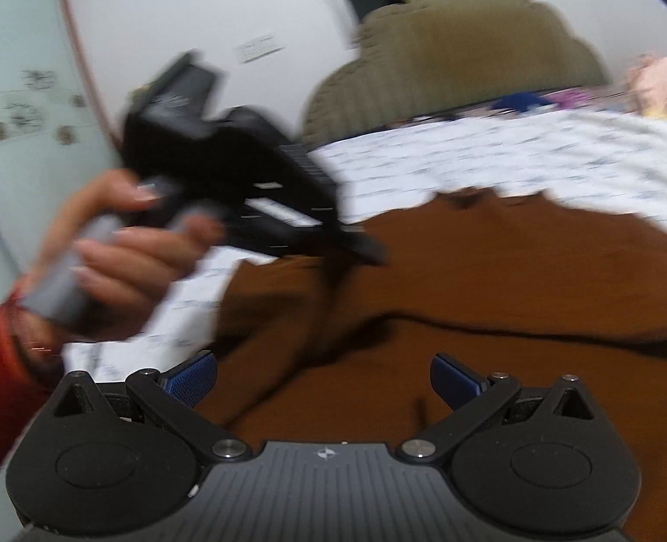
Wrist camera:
Question: Between the surface at (110, 89) and the surface at (391, 107), what's the distance? Use inches. Number only.
Answer: 50.2

Question: Which sits in front relative to the camera, the surface at (106, 65) or the surface at (266, 253)?
Answer: surface at (266, 253)

Question: How far apart are the surface at (266, 253) and the surface at (156, 232) in real space, point to point? Use inches. Number only.
Answer: 4.3

Question: Depth estimate for the surface at (156, 232), please. Use inches. Number only.
Answer: 5.7

